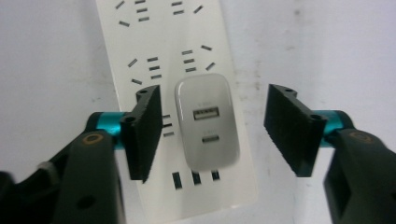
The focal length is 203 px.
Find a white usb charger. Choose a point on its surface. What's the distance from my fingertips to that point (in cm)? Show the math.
Where the fingertips would meet: at (213, 127), depth ≈ 11.2 cm
White usb charger: at (207, 122), depth ≈ 13.9 cm
Ahead = object depth - fingertip depth = 13.9 - 11.2 = 2.7 cm
Right of the fingertips ≈ -0.2 cm
Down from the fingertips ≈ -0.1 cm
Straight-line distance = √(ahead² + right² + down²) = √(2.7² + (-0.2)² + (-0.1)²) = 2.7 cm
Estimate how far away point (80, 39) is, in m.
0.170
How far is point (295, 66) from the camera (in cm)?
17.7
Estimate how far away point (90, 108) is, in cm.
17.0
